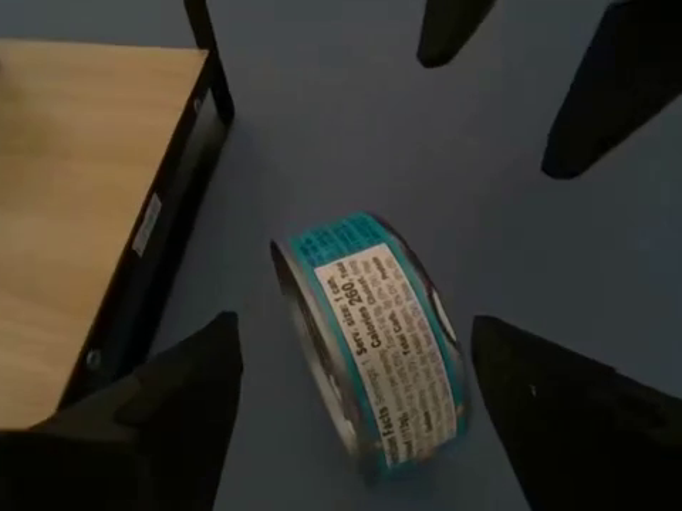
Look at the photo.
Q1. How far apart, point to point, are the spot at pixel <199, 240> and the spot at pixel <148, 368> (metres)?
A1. 0.170 metres

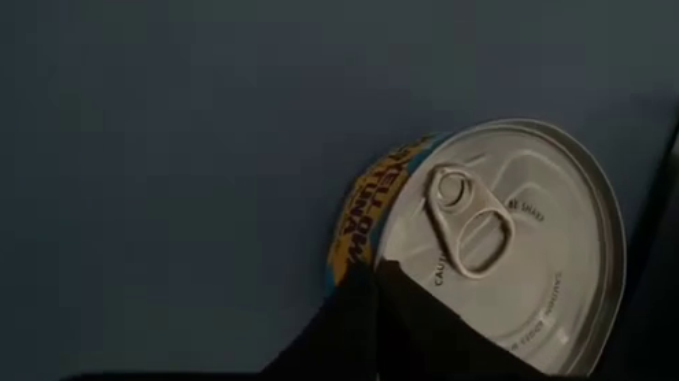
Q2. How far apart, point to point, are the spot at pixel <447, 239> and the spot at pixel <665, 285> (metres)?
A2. 0.121 metres

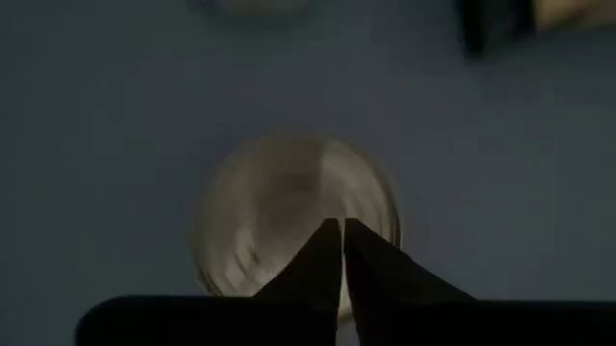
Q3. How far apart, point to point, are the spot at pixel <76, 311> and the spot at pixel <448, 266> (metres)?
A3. 0.182 metres

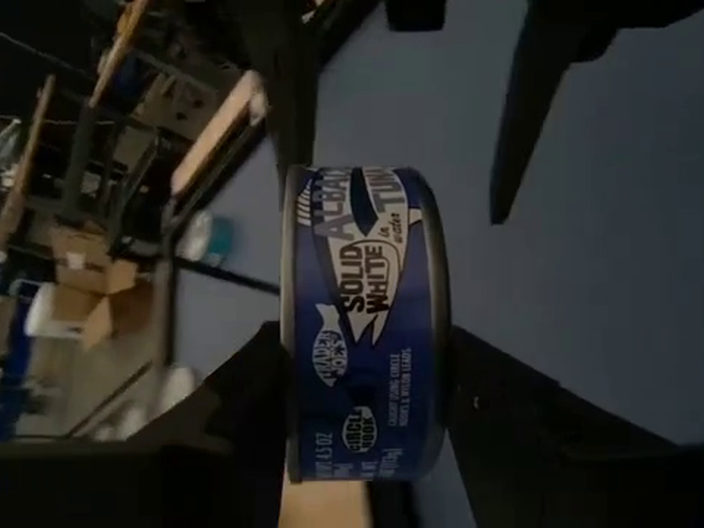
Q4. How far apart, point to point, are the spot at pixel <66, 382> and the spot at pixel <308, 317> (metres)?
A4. 5.120 metres

